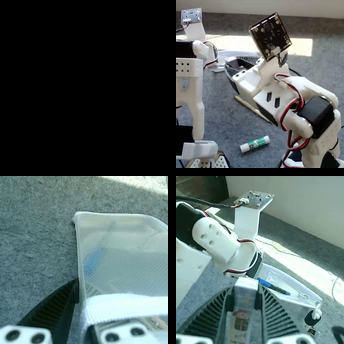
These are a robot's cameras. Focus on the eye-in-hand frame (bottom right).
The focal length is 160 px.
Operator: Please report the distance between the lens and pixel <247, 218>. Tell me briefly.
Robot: 196 millimeters or so.
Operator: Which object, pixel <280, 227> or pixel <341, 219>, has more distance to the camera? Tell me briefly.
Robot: Looks like pixel <280, 227>.
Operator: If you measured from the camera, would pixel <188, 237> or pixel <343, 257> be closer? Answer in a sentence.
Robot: Pixel <188, 237> is closer to the camera.
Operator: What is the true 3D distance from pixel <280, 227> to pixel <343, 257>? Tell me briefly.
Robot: Roughly 235 millimeters in a straight line.
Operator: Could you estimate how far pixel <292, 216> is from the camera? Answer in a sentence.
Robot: It's roughly 577 millimeters from the lens.
